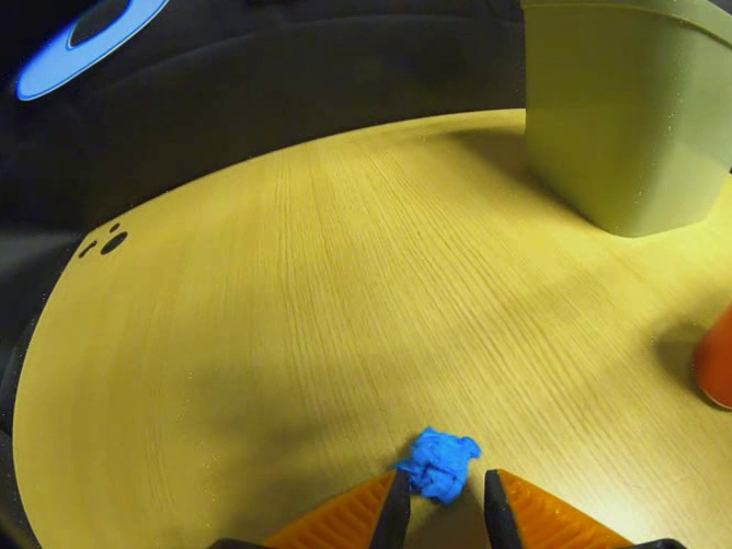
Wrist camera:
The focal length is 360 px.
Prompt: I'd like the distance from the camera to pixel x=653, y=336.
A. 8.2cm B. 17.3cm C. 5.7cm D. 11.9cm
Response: B

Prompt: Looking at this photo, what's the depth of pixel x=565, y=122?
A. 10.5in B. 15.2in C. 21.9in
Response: A

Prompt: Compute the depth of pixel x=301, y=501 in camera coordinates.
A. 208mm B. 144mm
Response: B

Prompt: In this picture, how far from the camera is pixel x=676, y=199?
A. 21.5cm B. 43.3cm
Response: A

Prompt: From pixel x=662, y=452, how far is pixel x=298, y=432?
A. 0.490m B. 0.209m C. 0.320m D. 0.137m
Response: B

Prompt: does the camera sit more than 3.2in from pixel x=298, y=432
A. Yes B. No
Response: A

